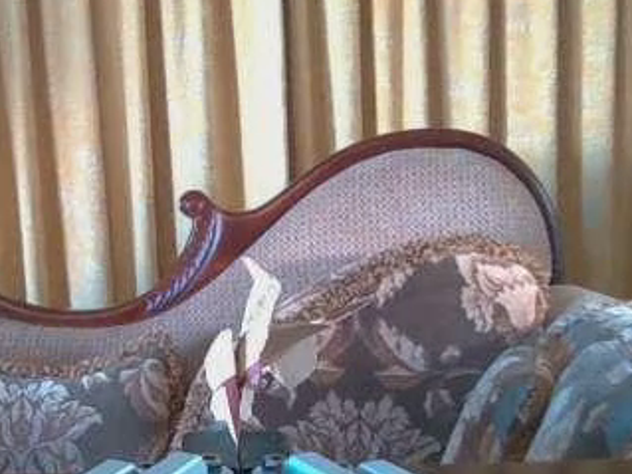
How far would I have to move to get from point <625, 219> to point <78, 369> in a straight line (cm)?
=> Approx. 167.4 centimeters.
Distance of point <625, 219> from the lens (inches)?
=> Approx. 96.1 inches.
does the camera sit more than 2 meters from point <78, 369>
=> No.
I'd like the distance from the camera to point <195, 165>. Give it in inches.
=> Approx. 89.3 inches.
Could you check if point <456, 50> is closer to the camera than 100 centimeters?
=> No.
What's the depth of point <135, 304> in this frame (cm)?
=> Approx. 178.2 centimeters.
